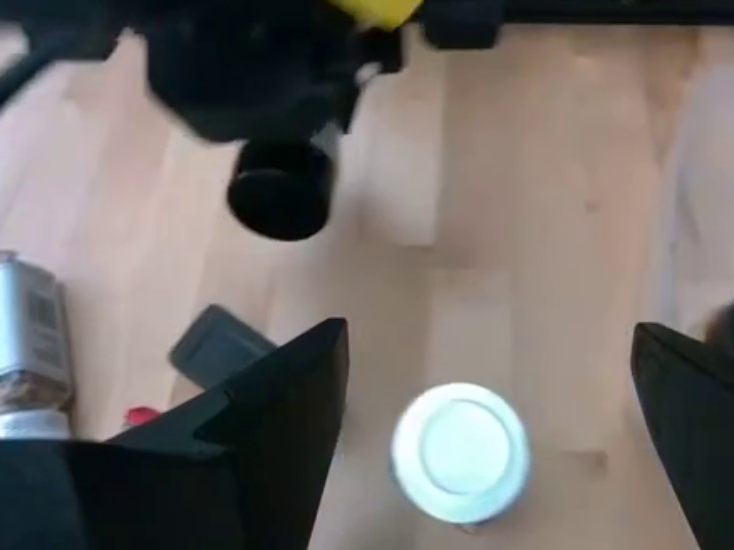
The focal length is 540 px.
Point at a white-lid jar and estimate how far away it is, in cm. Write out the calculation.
Position in the image: (463, 446)
Endpoints: (391, 453), (530, 453)
Size in pixels = 530 - 391 = 139 px
Actual size ≈ 4.6 cm
Distance from the camera = focal length · actual size / size in pixels = 540 · 4.6 / 139 = 17.9 cm
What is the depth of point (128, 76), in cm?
40.1
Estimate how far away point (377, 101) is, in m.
0.38
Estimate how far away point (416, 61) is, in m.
0.40
